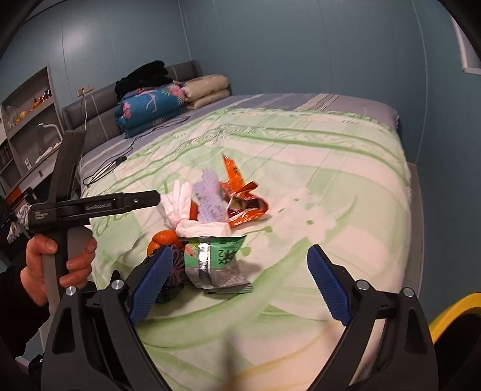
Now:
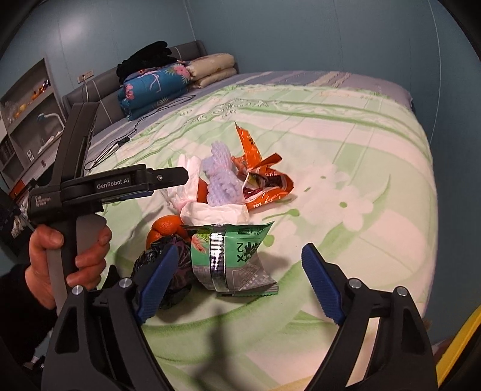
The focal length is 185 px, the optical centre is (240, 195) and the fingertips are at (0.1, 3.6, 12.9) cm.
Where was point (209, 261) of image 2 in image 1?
[198, 264]
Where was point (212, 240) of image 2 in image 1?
[200, 248]
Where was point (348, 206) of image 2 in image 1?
[314, 223]
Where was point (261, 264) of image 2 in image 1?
[239, 269]
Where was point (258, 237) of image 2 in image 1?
[235, 246]
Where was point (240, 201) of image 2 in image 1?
[224, 220]
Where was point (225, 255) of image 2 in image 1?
[210, 259]
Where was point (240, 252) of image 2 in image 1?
[221, 257]
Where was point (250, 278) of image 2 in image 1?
[229, 278]
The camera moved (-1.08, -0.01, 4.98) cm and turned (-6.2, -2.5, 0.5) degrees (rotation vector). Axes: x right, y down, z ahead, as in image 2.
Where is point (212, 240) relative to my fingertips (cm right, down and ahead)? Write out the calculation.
Same point in image 1: (200, 248)
Lens distortion: too large to triangulate
Estimated depth ≈ 14.1 cm
Right of the camera = (x − centre x) × depth ÷ focal length = (212 − 240) × 14.1 ÷ 185 = -2.1 cm
Down from the camera = (y − centre y) × depth ÷ focal length = (240 − 195) × 14.1 ÷ 185 = 3.4 cm
From the fingertips = (right, down, depth) − fingertips = (-2.1, 3.4, 14.1) − (0.1, 3.6, 12.9) = (-2.2, -0.2, 1.2) cm
Between the fingers? maybe
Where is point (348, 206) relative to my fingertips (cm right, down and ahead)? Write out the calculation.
Same point in image 1: (314, 223)
Lens distortion: too large to triangulate
Estimated depth ≈ 18.0 cm
Right of the camera ≈ 12.0 cm
Down from the camera ≈ 1.2 cm
From the fingertips = (right, down, depth) − fingertips = (12.0, 1.2, 18.0) − (0.1, 3.6, 12.9) = (11.9, -2.4, 5.1) cm
Between the fingers? no
